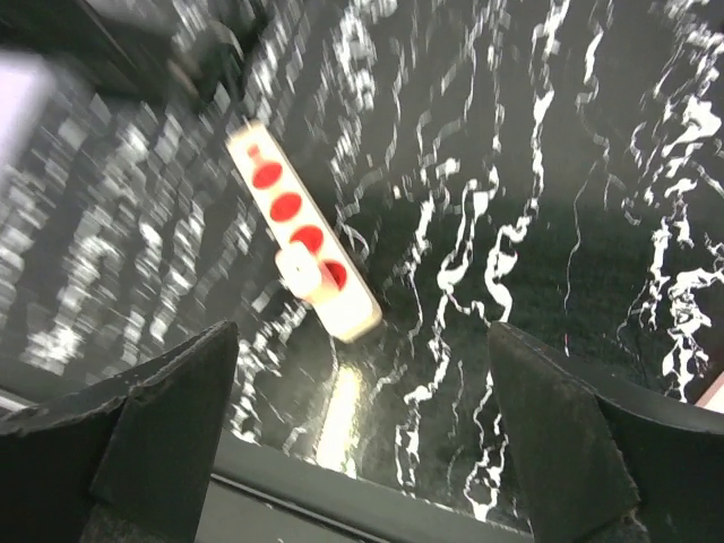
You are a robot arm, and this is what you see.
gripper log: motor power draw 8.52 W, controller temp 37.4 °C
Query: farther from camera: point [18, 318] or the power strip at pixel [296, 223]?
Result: Point [18, 318]
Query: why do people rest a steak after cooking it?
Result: Resting lets the juices settle so less runs out when it's cut.
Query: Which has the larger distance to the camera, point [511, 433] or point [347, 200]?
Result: Point [347, 200]
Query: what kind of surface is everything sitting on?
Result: A glossy black surface with white marble-style veining.
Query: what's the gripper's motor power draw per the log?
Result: 8.52 W
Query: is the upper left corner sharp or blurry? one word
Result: Blurry
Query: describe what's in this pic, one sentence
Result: Two dark gripper fingers reach in from the bottom toward a white strip with red oval sockets and a white plug-like piece on it, with a blurry dark object at the upper left.
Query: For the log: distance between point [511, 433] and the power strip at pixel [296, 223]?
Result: 32.3 cm
